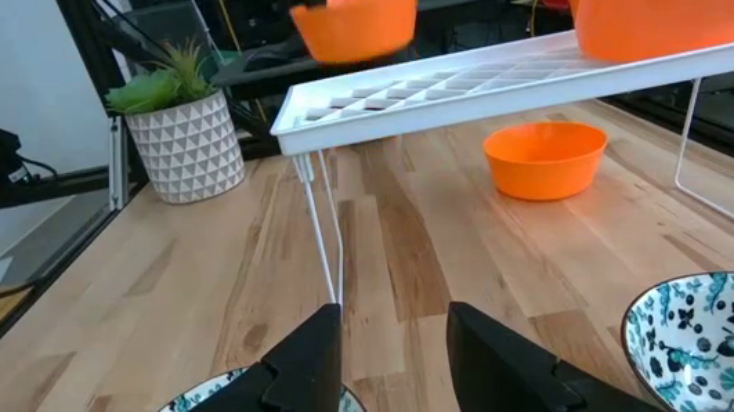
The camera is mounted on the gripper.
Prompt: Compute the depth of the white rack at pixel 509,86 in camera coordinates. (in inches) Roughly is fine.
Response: 10in

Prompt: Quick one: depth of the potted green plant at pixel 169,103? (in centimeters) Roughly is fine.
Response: 58cm

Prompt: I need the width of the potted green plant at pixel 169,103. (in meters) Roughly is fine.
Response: 0.13m

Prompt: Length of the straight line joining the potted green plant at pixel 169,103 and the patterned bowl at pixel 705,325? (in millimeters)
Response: 598mm

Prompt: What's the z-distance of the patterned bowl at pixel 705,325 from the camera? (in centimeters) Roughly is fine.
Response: 23cm

